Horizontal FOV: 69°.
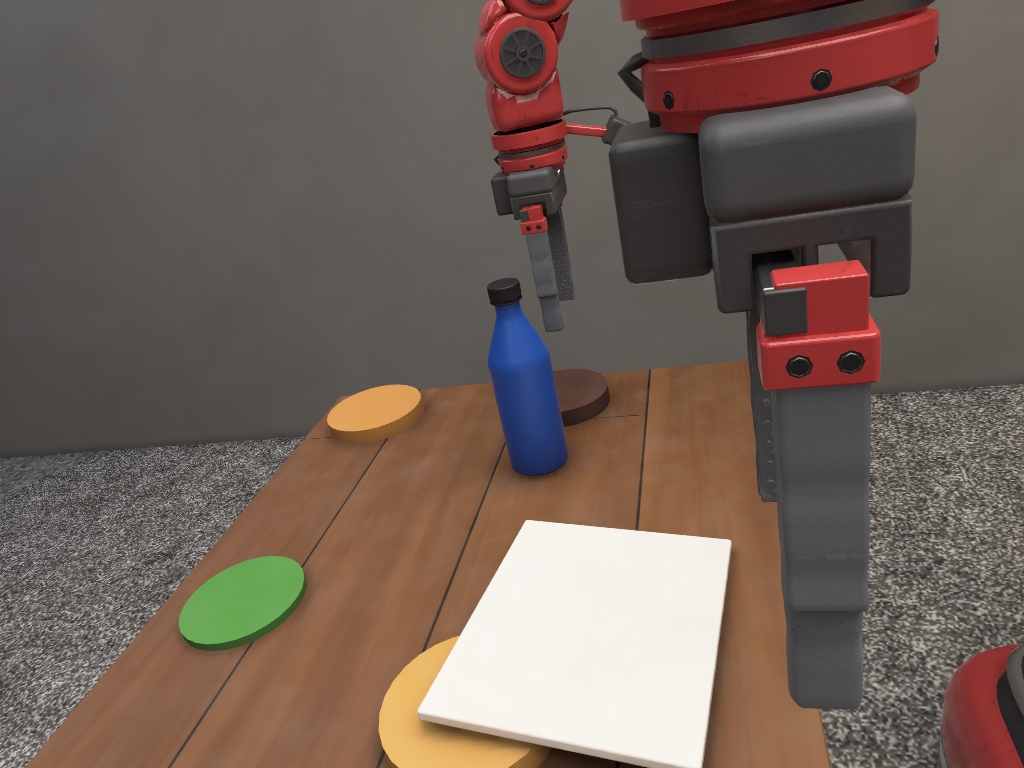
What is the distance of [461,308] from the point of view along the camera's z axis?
2.348 metres

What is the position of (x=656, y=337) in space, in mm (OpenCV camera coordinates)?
(442, -142, 2261)

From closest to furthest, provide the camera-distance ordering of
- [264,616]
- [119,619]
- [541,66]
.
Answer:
[264,616], [541,66], [119,619]

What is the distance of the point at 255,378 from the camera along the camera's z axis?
2636mm

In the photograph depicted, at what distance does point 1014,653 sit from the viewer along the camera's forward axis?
1026 millimetres

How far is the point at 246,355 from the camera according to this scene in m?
2.598

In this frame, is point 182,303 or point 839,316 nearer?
point 839,316

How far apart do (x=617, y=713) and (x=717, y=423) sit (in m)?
0.356

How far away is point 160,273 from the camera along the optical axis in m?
2.513

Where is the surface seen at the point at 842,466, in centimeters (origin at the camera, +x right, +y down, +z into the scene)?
(7.0, 1.7, 15.7)

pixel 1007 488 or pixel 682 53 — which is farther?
pixel 1007 488

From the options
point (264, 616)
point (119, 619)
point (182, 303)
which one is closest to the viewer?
point (264, 616)

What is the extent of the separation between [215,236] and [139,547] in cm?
100.2

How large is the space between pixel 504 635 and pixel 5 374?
309.8 centimetres

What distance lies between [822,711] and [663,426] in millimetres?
891

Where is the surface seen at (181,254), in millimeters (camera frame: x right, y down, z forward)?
(-1100, -431, 2462)

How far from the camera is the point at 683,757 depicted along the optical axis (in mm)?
377

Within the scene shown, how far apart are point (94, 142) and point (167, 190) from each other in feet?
0.864

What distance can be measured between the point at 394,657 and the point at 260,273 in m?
2.137

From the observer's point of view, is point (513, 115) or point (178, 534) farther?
point (178, 534)

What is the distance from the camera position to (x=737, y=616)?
484 millimetres

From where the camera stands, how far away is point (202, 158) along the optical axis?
2289mm

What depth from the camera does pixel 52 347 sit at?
2.757m
